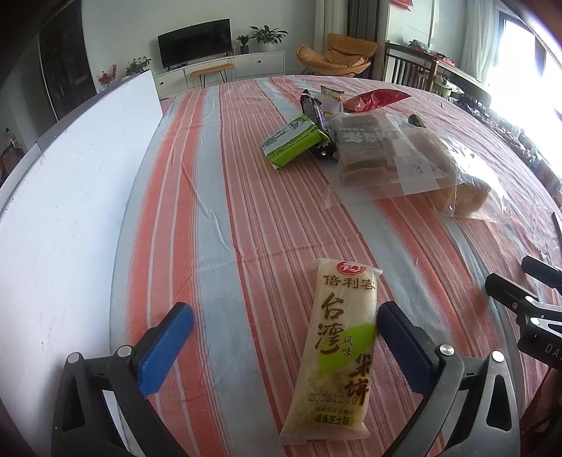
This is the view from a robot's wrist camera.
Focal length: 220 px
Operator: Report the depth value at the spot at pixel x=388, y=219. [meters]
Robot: 0.149 m.
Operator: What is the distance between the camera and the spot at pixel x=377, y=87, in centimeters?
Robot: 41.0 cm.
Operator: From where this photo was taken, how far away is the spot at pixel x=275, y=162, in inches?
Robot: 6.8 in.
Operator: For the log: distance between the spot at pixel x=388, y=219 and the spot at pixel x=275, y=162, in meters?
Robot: 0.102 m.
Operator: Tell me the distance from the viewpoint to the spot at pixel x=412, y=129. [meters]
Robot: 0.149 m.
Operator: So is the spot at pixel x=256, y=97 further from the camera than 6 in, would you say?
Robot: Yes.
